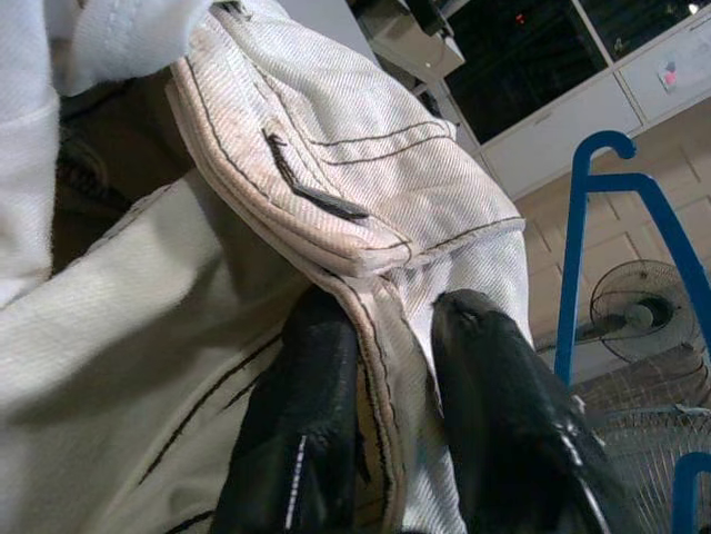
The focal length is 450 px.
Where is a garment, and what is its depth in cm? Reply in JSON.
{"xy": [361, 141], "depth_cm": 13.1}
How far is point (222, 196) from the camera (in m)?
0.09
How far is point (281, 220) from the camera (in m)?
0.08
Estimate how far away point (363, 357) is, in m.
0.08
